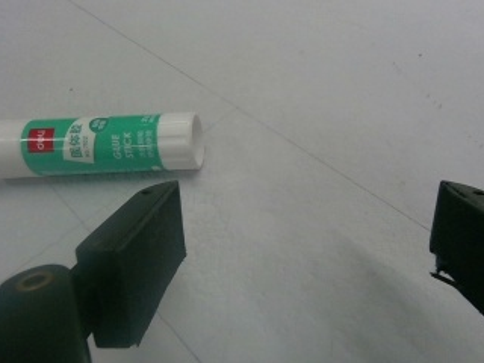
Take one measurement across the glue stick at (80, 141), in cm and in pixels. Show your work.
Actual size ≈ 2.3 cm
Edges: (80, 118), (82, 173)
Size in the image = √((82 - 80)² + (173 - 118)²) = 55 px
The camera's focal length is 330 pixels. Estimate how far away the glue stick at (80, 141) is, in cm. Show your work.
Distance from the camera = focal length · actual size / size in the image = 330 · 2.3 / 55 = 13.8 cm
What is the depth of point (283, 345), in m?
0.11
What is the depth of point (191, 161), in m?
0.14
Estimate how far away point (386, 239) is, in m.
0.13
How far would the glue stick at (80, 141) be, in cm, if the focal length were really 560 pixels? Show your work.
Distance from the camera = focal length · actual size / size in the image = 560 · 2.3 / 55 = 23.4 cm
